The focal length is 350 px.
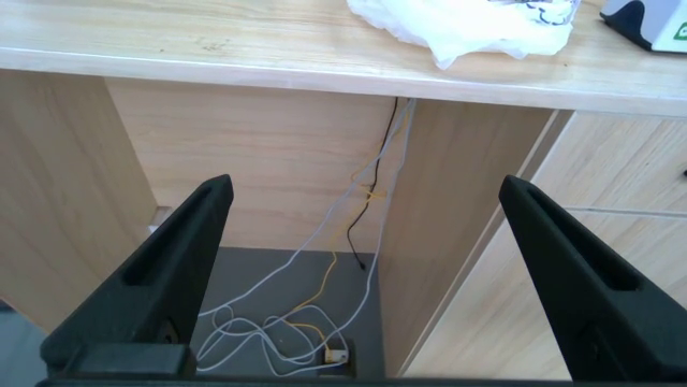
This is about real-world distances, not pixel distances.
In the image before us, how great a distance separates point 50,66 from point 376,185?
0.86 m

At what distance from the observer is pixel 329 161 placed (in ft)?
3.33

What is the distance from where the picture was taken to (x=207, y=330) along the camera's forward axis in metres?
1.12

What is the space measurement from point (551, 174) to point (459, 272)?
9.11 inches

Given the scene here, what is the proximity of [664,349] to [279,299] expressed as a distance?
1.20 meters

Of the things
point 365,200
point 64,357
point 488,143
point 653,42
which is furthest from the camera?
point 365,200

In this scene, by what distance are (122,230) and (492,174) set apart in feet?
3.05

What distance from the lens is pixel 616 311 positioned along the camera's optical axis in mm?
79

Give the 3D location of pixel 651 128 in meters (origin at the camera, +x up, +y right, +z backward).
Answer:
(0.065, 0.288, -0.335)

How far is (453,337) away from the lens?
0.71 m

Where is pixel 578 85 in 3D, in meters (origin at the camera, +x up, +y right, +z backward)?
(0.099, 0.208, -0.316)

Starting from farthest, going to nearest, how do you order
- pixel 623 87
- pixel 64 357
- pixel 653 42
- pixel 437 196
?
1. pixel 437 196
2. pixel 653 42
3. pixel 623 87
4. pixel 64 357

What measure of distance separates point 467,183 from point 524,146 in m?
0.16

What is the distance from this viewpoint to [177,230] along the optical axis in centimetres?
10.3

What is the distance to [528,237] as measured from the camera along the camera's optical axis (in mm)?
120

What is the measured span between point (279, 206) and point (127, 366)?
43.54 inches

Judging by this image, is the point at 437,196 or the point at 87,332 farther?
the point at 437,196

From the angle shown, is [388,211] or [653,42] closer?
[653,42]

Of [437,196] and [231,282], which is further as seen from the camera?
[231,282]

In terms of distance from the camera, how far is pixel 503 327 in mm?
673

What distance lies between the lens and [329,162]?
40.15 inches

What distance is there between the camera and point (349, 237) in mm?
1262

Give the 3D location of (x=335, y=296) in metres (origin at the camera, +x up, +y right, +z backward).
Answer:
(-0.329, -0.021, -1.212)
